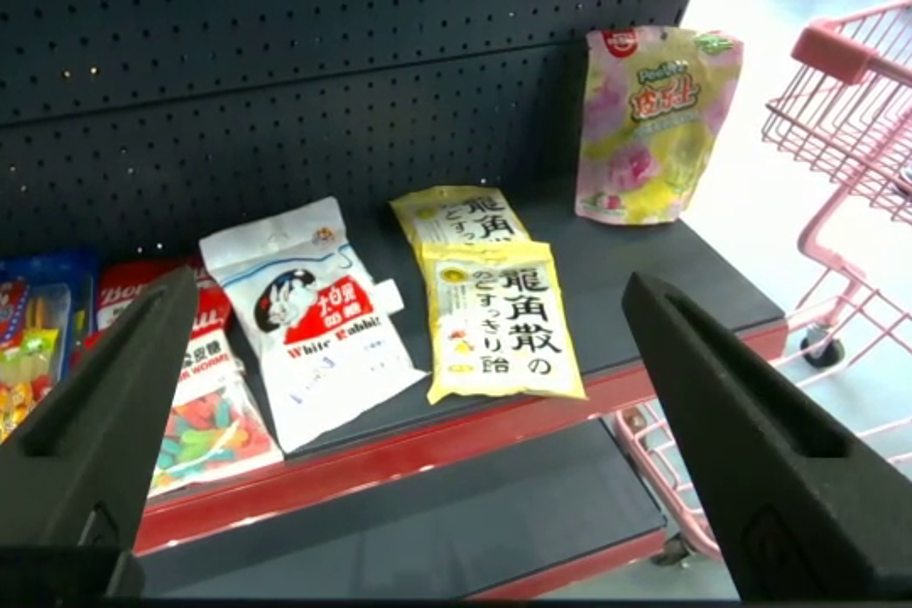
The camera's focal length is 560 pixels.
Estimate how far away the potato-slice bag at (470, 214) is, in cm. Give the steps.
Real size ~ 12.6 cm
Endpoints: (402, 224), (512, 209)
Apparent size = sqrt((512 - 402)**2 + (224 - 209)**2) = 111 px
Distance from the camera = focal length * real size / apparent size = 560 * 12.6 / 111 = 63.6 cm
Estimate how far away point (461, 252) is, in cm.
58.0
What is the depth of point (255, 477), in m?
0.432
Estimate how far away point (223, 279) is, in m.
0.509
